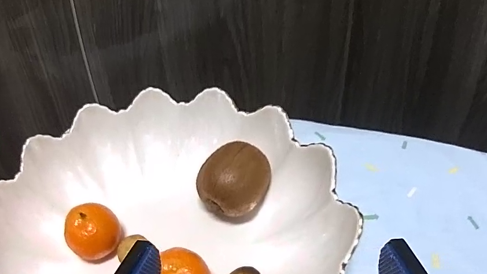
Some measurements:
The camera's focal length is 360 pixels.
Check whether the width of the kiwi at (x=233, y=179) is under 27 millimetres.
no
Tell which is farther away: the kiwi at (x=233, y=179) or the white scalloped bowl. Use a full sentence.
Given the kiwi at (x=233, y=179) and the white scalloped bowl, the farther one from the lens is the white scalloped bowl.
